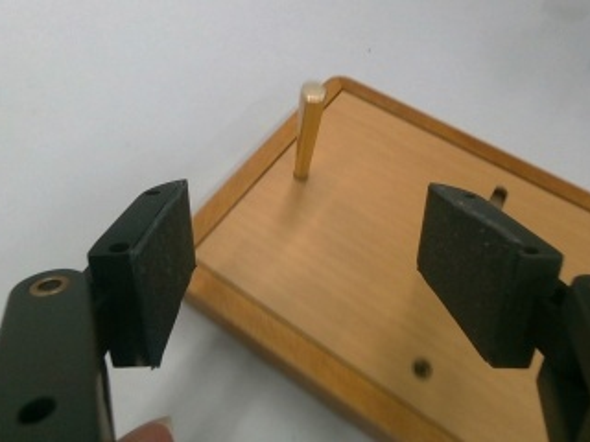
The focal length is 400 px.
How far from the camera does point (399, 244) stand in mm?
150

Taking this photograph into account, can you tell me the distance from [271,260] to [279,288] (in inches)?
0.42

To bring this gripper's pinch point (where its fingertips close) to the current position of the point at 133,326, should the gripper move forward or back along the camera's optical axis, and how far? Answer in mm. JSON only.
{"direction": "back", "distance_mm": 34}

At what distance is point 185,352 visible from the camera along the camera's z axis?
13.3 cm

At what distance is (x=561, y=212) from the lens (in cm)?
16.8

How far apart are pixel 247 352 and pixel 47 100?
156 mm

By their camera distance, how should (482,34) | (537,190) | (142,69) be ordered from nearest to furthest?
(537,190), (142,69), (482,34)

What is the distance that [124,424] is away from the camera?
4.69 inches

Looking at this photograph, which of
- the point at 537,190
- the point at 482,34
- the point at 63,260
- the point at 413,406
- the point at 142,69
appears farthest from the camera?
the point at 482,34

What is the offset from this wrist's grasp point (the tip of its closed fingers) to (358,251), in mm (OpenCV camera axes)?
(22, 16, 39)

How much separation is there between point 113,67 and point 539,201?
0.21m

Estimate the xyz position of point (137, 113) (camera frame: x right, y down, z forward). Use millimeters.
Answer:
(-76, -52, 189)

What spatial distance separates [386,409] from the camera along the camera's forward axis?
120mm

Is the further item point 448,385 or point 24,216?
point 24,216

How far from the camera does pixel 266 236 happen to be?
0.477ft

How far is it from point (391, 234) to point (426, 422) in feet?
0.21

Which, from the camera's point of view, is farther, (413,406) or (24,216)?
(24,216)

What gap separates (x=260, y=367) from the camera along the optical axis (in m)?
0.13

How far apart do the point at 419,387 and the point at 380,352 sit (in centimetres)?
1.5

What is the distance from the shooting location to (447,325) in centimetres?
13.2

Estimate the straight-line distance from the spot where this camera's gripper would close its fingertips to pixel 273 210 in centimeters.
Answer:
4.5

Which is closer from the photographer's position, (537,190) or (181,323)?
(181,323)

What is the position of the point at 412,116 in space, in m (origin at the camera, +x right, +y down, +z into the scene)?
(0.053, -0.047, 0.184)

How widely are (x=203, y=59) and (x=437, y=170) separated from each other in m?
0.14

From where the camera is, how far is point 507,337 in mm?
80

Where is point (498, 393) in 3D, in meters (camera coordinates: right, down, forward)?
(0.058, 0.049, 0.115)

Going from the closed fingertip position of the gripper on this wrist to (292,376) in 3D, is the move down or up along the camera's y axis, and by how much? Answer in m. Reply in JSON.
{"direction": "down", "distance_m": 0.055}
